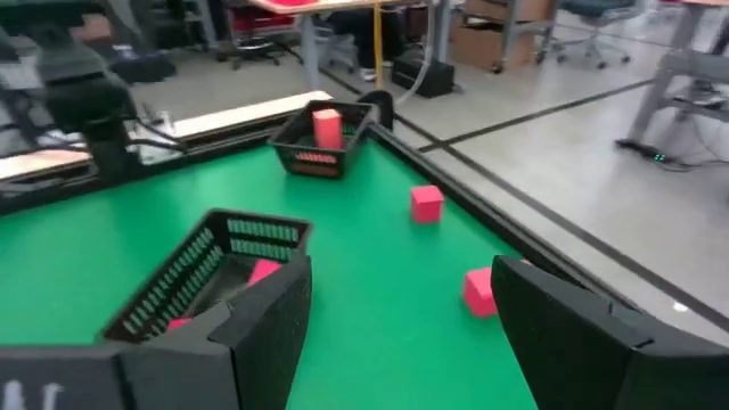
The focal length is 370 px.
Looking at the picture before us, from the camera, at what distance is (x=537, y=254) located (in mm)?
366

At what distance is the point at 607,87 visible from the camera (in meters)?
3.11

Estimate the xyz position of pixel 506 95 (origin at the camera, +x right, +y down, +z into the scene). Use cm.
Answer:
(114.3, -91.3, 299.9)

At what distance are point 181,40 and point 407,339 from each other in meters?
4.71

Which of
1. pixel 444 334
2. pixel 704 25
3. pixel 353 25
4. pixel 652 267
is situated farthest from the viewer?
pixel 353 25

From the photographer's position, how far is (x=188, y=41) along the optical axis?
408.8 centimetres

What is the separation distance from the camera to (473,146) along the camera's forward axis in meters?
2.32

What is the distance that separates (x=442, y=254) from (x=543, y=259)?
0.323ft

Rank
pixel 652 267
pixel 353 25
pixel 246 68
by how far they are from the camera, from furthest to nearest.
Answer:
pixel 246 68
pixel 353 25
pixel 652 267

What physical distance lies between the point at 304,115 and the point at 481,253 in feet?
1.10

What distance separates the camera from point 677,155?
7.164 ft

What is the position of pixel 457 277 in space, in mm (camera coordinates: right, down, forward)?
(89, 69, 360)

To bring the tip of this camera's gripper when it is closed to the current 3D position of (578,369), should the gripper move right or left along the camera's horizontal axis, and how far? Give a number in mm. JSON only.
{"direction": "right", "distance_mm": 29}

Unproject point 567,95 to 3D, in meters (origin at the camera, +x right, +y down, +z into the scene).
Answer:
(1.636, -0.908, 2.972)

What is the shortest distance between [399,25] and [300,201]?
10.801ft

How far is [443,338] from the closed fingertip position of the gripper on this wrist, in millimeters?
225

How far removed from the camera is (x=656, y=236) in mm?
1633

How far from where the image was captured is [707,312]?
1318 millimetres

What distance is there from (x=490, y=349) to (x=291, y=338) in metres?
0.26

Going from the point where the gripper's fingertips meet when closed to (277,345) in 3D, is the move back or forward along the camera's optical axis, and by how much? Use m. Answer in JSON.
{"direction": "back", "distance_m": 0.033}

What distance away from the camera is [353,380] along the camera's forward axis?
0.918 feet

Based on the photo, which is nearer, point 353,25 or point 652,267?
point 652,267

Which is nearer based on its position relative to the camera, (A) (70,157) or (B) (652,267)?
(A) (70,157)

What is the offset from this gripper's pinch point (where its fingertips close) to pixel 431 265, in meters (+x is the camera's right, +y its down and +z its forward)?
(0.055, 0.042, 0.264)

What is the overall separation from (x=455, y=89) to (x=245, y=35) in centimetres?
231.5

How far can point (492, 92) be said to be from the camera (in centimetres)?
305.2

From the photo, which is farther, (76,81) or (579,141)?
(579,141)
